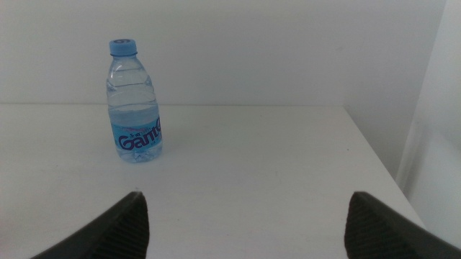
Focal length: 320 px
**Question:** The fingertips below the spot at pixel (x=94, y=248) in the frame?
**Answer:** No

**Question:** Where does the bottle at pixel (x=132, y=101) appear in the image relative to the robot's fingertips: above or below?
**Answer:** Above

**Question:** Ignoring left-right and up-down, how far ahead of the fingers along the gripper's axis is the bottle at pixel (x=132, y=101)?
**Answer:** 30.6 centimeters

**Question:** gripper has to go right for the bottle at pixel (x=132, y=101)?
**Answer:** No

